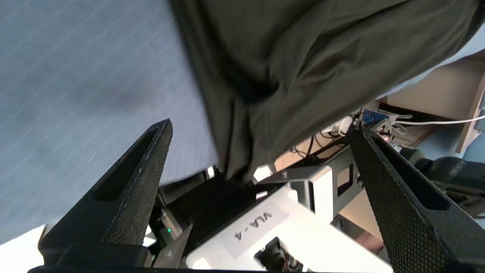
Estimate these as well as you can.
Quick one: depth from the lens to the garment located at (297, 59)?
6.4 inches.

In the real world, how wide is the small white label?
1.6 inches.

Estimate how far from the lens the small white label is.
13.6 inches.

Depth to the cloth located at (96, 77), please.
4.5 inches.

